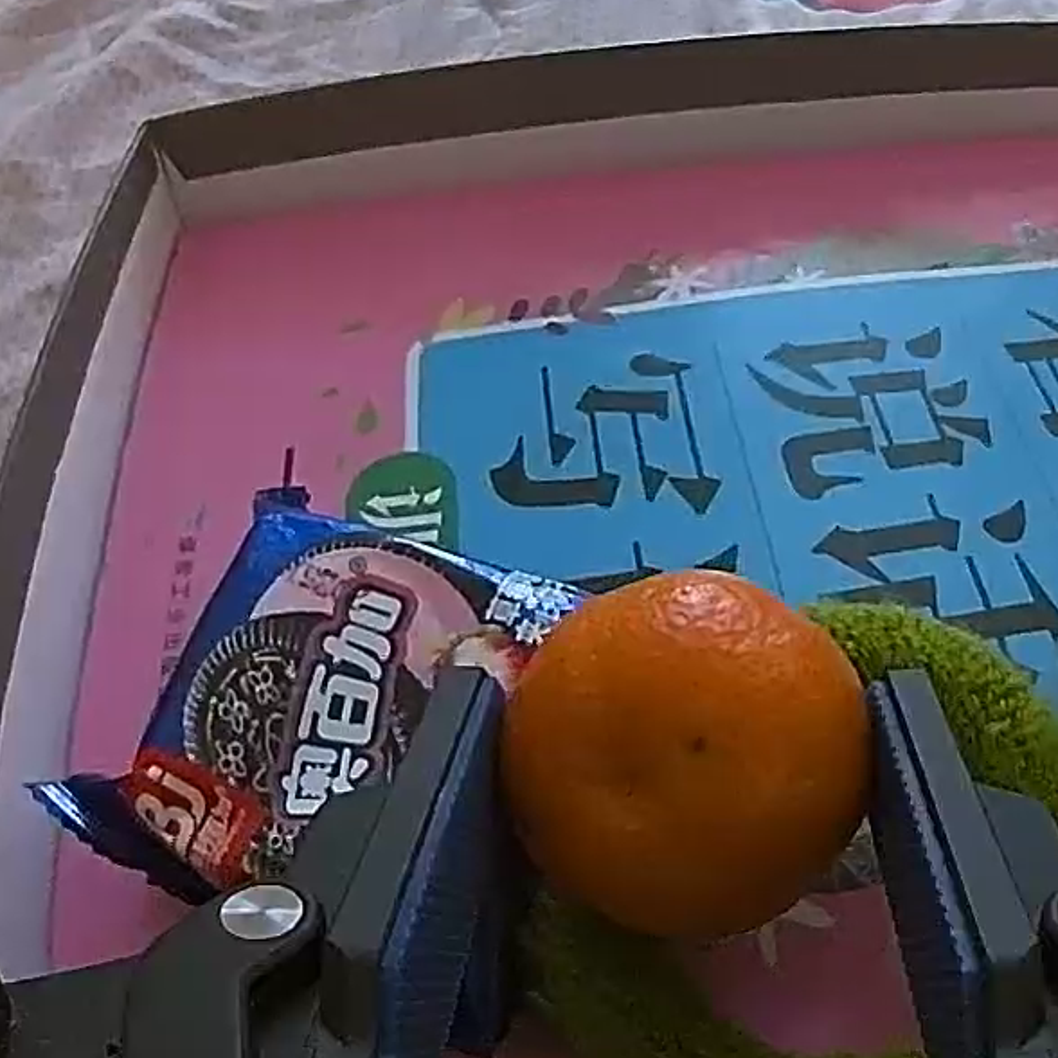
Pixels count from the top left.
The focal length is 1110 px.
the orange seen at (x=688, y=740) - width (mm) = 37
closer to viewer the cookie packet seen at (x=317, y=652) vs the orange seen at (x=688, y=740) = orange
